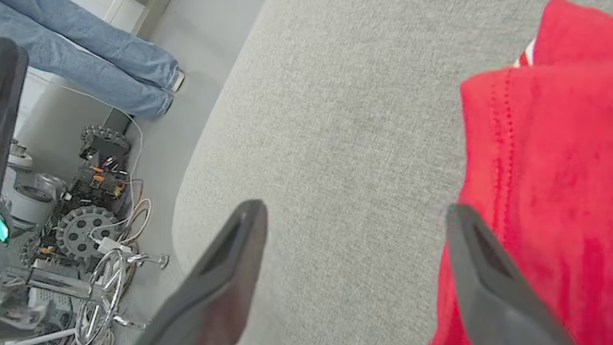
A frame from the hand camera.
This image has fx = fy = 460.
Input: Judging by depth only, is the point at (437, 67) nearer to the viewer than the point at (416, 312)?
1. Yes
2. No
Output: 2. No
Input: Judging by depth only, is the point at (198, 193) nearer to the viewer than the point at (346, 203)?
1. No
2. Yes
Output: 1. No
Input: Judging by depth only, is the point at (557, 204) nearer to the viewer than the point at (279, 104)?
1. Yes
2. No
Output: 1. Yes
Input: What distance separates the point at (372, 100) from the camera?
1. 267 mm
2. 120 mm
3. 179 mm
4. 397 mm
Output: 1. 267 mm
